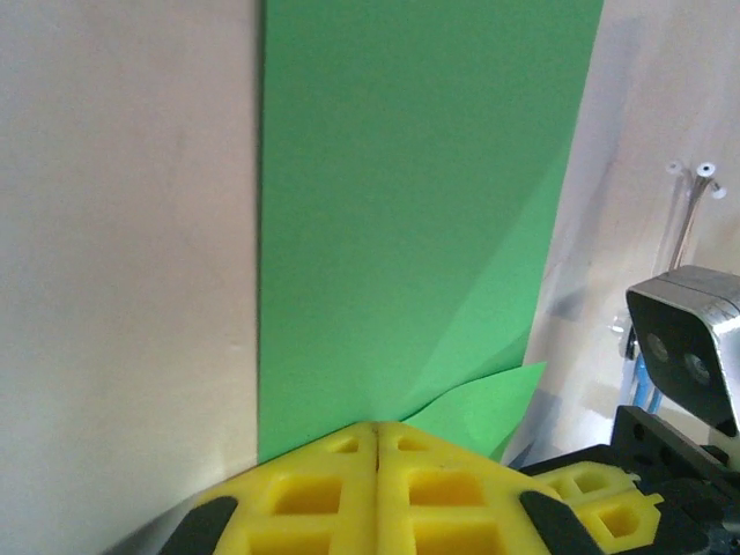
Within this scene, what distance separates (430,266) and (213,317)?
0.047 metres

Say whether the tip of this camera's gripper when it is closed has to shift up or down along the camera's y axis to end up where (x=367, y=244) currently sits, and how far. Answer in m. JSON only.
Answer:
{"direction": "up", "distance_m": 0.040}

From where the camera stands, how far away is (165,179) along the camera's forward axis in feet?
0.169

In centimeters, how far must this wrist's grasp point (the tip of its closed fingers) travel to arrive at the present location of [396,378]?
1.4

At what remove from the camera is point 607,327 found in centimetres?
25.3

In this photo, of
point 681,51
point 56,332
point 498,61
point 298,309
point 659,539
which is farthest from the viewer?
point 681,51

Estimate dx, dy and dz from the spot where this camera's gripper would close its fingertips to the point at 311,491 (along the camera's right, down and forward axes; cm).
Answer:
(-1.1, -0.1, -2.2)

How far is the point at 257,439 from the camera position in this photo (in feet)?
0.235

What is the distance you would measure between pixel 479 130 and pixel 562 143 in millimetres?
44

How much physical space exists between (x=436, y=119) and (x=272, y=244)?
40 mm

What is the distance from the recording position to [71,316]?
47mm

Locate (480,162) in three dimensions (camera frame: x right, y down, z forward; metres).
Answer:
(0.023, -0.024, 0.097)

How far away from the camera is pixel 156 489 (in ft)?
0.198

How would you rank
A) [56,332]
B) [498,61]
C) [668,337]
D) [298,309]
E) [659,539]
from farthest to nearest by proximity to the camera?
[668,337] → [659,539] → [498,61] → [298,309] → [56,332]

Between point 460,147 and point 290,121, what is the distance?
0.042m

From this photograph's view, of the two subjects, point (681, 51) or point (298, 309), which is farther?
point (681, 51)

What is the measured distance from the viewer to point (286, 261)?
0.216 feet

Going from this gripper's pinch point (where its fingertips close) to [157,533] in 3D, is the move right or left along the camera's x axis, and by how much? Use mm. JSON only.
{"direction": "left", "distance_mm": 31}

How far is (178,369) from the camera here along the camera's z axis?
0.058 meters

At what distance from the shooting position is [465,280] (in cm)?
10.4

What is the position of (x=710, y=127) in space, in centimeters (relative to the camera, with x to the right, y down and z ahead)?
(28.3, -12.4, 37.4)

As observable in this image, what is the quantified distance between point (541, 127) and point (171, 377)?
10.2 centimetres

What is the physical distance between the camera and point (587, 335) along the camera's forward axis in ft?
0.727

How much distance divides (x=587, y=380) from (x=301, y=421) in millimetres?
216

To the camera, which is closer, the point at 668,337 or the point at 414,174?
the point at 414,174

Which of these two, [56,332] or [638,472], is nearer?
[56,332]

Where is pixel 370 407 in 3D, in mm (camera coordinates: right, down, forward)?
(0, 26, 91)
